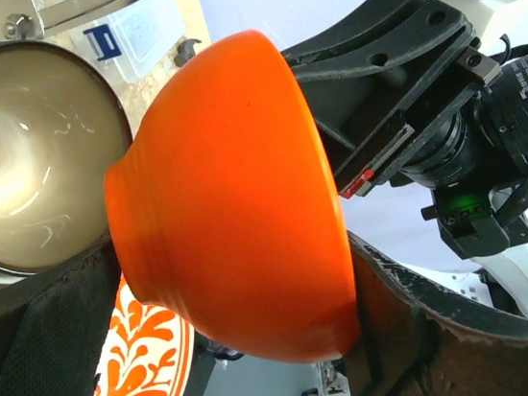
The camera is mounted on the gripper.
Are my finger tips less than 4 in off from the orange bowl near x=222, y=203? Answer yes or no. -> Yes.
